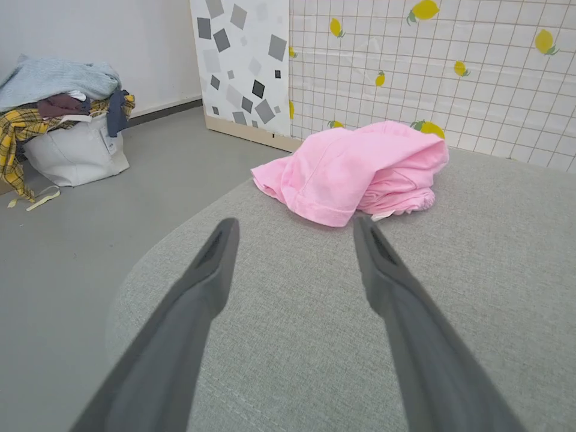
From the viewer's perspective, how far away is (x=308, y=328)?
0.229 m

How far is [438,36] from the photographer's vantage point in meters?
0.808

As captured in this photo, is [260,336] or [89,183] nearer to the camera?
[260,336]

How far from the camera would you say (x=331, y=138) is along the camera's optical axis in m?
0.327

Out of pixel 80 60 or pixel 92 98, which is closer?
pixel 92 98

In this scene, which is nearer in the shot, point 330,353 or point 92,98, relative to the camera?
point 330,353

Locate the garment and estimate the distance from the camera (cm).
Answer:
[352, 171], 28.7 cm

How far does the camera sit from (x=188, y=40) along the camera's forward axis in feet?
5.587

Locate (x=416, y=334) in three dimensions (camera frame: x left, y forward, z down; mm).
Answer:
(-28, 66, 26)

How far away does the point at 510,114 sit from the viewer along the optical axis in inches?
31.60

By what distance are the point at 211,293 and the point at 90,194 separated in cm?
126.2

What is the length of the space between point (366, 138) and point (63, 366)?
2.317 ft

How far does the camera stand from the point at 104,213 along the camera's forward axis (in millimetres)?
996

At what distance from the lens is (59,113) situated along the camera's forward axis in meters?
0.973

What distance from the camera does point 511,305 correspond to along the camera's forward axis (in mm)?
229

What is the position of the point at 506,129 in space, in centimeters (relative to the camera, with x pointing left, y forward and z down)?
(-62.9, 82.8, -24.9)

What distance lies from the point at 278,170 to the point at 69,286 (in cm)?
69.5

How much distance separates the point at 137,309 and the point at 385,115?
0.969m
